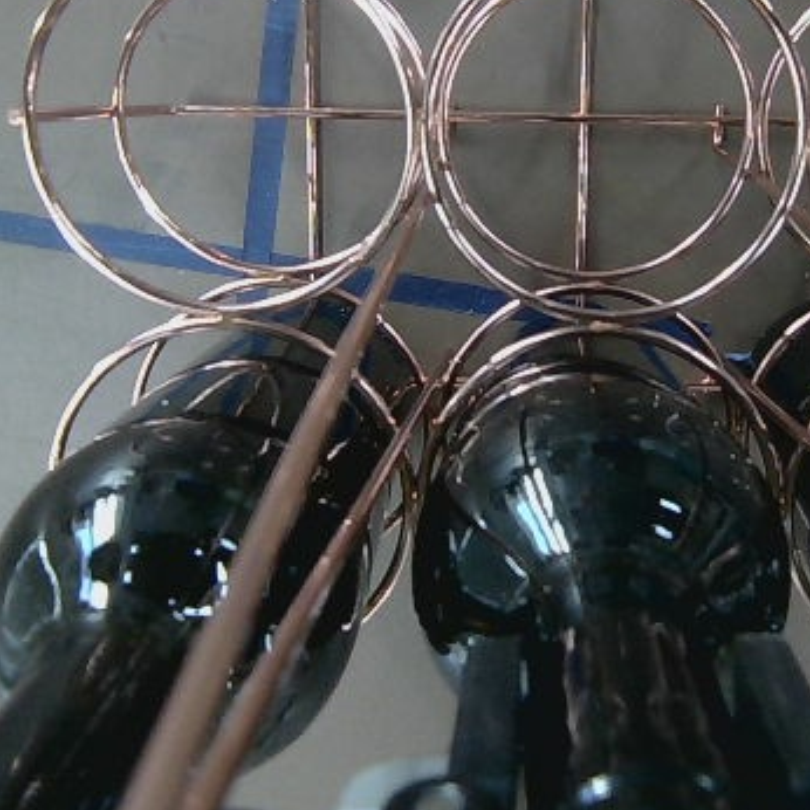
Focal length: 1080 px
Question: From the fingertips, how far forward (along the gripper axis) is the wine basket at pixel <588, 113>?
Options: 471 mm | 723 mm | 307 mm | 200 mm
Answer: 200 mm

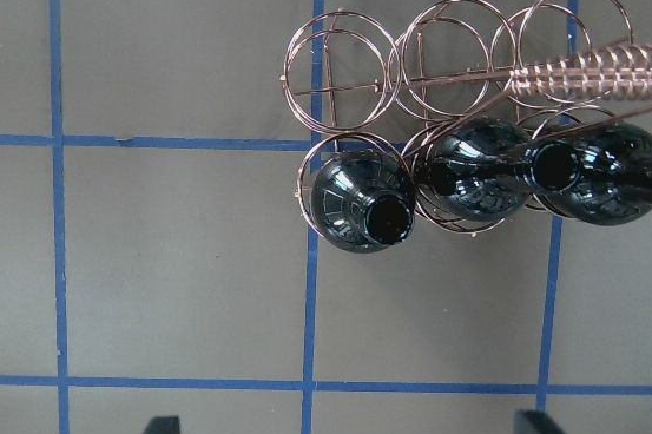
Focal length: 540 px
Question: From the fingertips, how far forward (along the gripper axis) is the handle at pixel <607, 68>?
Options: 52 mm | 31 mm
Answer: 52 mm

